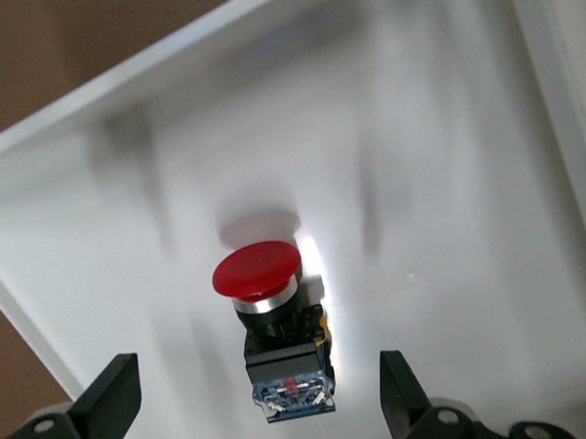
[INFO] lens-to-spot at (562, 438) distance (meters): 0.09
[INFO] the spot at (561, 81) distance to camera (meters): 0.17
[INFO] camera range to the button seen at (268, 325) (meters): 0.17
